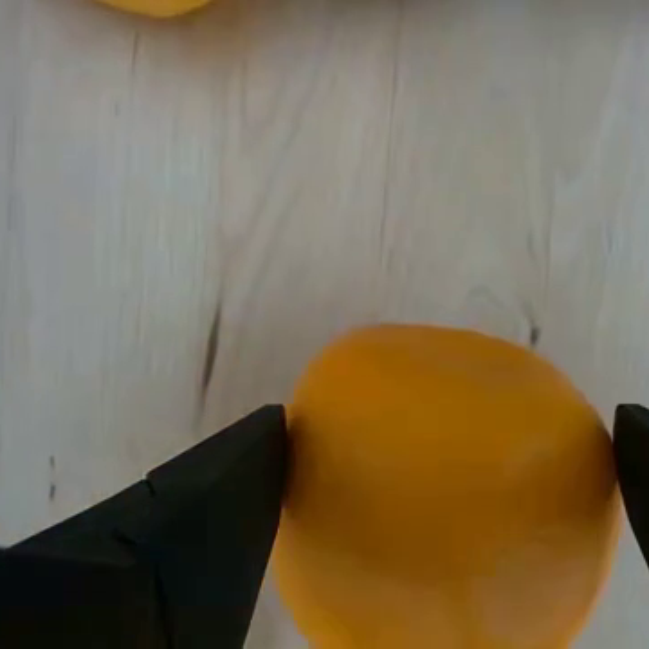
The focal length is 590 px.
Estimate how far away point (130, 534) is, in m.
0.061
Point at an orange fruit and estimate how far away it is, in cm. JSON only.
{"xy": [446, 539], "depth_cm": 9.1}
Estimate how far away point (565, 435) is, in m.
0.096
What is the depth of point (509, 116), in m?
0.173
